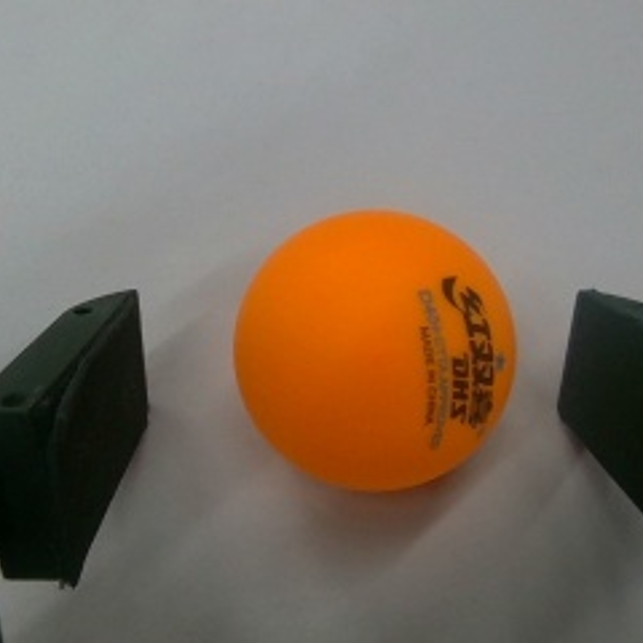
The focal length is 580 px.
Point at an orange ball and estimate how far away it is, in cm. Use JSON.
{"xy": [376, 330], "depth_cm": 7.0}
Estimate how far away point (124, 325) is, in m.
0.085
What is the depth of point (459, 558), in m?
0.092
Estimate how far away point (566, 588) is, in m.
0.090
